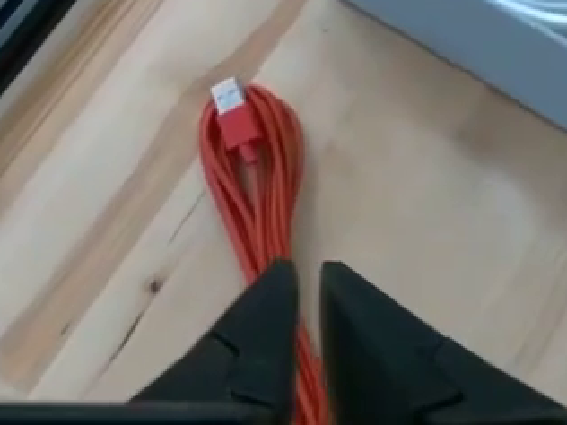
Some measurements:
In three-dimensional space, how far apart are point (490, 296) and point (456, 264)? 0.7 inches
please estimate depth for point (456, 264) 9.7 inches
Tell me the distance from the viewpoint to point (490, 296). 9.6 inches
